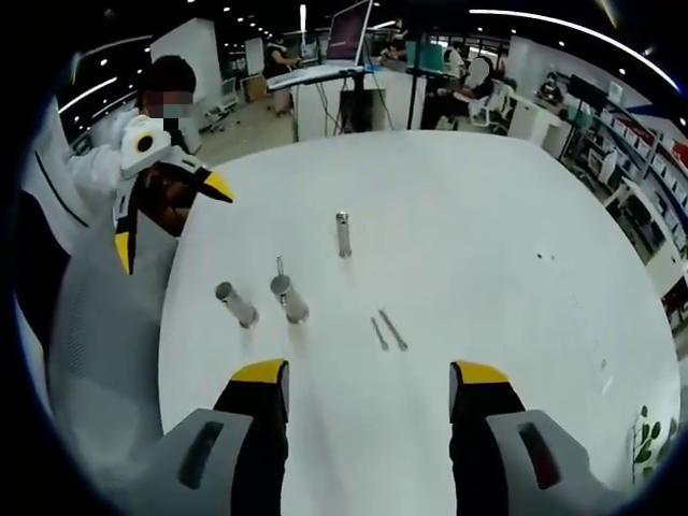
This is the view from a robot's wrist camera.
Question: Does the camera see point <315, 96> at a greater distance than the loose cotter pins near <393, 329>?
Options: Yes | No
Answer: Yes

